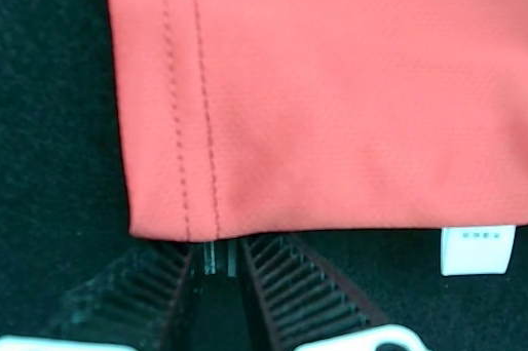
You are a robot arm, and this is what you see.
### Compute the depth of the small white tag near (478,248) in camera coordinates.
about 11.5 centimeters

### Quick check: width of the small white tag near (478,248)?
about 1.7 centimeters

